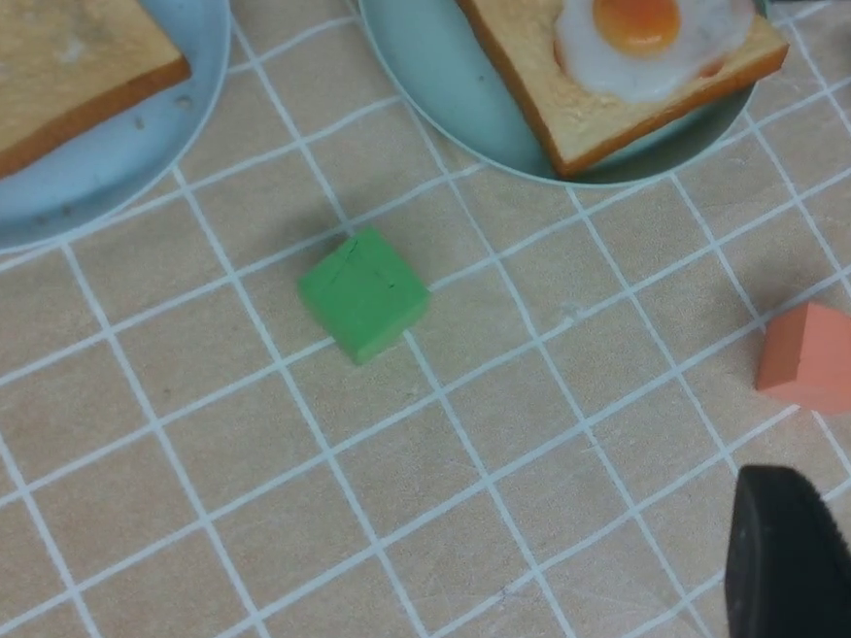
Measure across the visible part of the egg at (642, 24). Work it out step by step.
Real size ≈ 7.7 cm
Opposite edges: (563, 3), (734, 49)
Apparent size = sqrt((734 - 563)^2 + (49 - 3)^2) = 177 px
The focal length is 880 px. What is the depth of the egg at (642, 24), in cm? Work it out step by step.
Depth = focal length * real size / apparent size = 880 * 7.7 / 177 = 38.3 cm
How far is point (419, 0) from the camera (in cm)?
39.3
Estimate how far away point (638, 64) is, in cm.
37.6
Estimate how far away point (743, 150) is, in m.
0.413
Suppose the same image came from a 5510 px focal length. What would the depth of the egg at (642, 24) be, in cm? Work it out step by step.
Depth = focal length * real size / apparent size = 5510 * 7.7 / 177 = 239.7 cm
